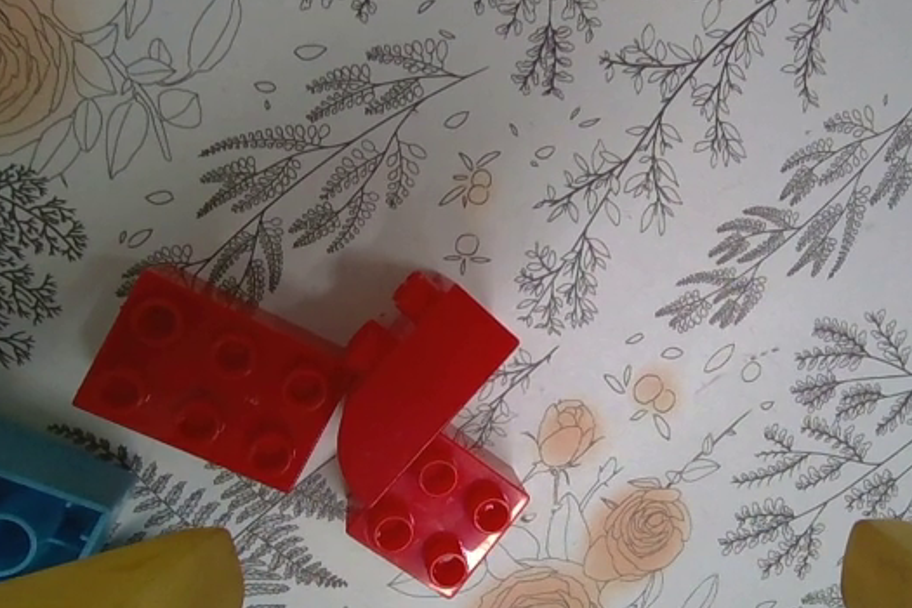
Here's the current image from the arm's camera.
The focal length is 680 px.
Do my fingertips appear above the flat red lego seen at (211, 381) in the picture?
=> no
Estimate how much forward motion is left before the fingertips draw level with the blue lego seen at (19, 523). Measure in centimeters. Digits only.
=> 3.2
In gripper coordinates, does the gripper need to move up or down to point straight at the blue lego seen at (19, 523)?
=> down
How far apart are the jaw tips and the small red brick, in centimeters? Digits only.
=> 6.9
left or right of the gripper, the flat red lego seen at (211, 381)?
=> left
